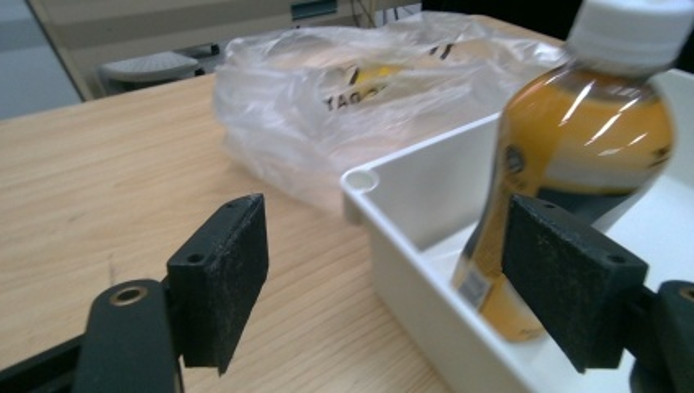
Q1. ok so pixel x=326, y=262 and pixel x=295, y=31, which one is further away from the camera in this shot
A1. pixel x=295, y=31

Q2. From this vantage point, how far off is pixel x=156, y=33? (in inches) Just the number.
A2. 48.3

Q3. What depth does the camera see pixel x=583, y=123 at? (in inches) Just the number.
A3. 4.6

